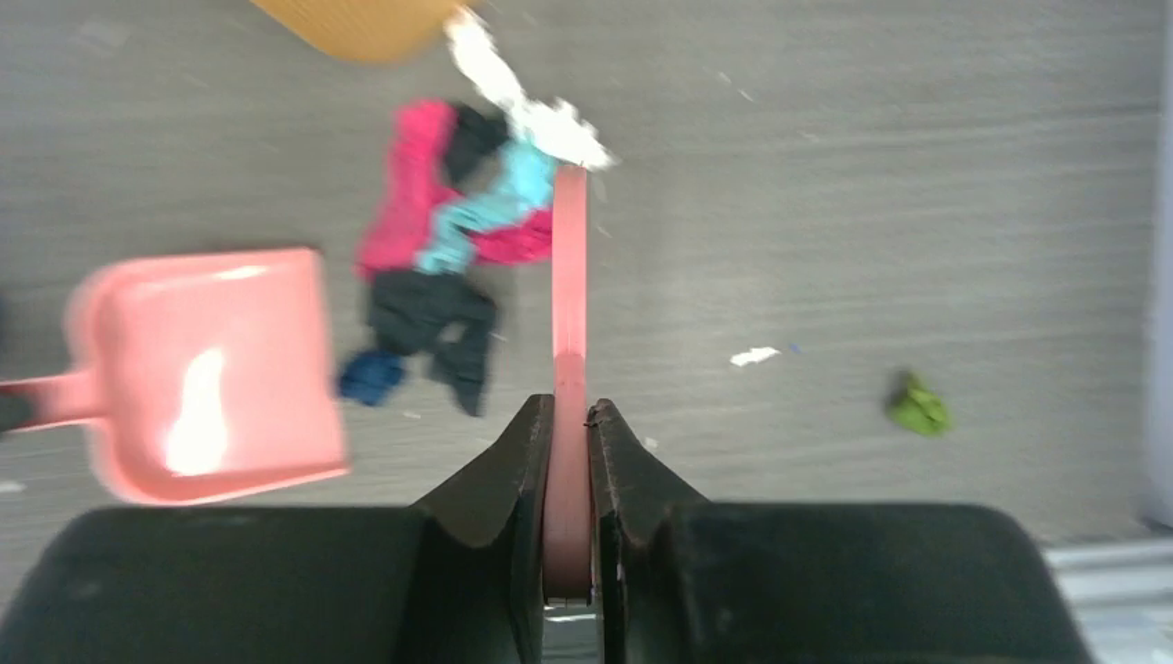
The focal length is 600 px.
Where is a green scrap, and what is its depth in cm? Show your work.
Position in the image: (917, 411)
Endpoints: (899, 393), (943, 433)
Size in pixels = √((943 − 899)² + (433 − 393)²) = 59 px
True size ≈ 3.7 cm
Distance from the camera = focal length × true size / size in pixels = 600 × 3.7 / 59 = 37.6 cm
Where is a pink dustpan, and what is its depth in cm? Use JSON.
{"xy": [197, 390], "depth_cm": 37.2}
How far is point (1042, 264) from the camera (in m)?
0.401
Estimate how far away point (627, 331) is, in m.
0.391
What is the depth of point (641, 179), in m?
0.379
